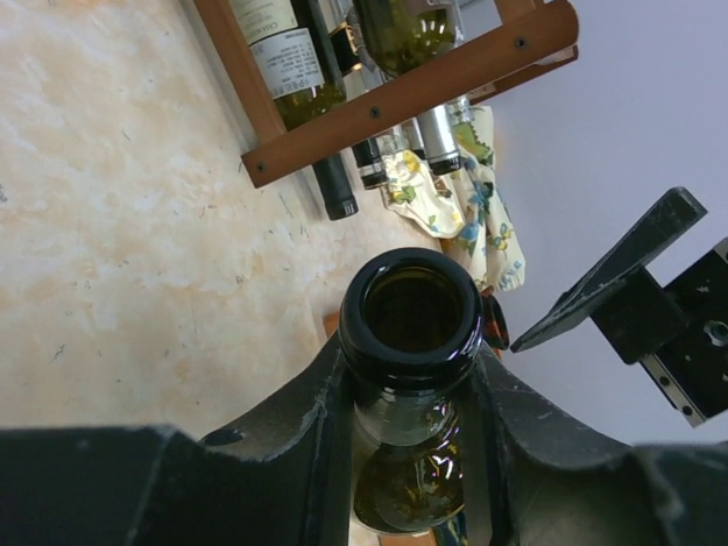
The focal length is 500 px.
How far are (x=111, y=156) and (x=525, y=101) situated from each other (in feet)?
2.189

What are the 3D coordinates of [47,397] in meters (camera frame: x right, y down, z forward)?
(-0.148, 0.058, 0.248)

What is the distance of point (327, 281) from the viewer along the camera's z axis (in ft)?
1.575

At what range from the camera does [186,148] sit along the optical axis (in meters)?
0.372

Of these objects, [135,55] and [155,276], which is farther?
[135,55]

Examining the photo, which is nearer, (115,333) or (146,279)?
(115,333)

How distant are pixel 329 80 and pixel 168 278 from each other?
221 mm

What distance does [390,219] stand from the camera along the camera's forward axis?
0.642m

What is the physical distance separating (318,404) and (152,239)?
270mm

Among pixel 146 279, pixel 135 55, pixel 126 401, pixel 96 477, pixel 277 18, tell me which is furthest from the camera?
pixel 277 18

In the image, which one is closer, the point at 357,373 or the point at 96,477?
the point at 96,477

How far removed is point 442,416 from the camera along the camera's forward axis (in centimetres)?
12.8

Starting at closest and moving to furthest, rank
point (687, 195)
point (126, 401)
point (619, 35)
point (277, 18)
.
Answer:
point (687, 195), point (126, 401), point (277, 18), point (619, 35)

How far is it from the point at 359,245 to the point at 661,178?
0.486 meters

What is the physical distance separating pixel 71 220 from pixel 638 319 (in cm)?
32.4

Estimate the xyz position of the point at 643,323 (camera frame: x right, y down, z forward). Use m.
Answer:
(0.165, 0.030, 0.282)

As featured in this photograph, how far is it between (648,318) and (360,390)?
239 mm

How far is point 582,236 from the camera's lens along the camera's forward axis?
76.4 centimetres

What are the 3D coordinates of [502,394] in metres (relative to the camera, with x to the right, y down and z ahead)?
(0.026, 0.022, 0.090)

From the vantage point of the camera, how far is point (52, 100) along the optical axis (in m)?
0.295

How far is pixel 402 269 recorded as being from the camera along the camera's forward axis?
0.369 feet

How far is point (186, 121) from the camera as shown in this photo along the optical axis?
380 millimetres

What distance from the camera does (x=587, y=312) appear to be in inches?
11.31
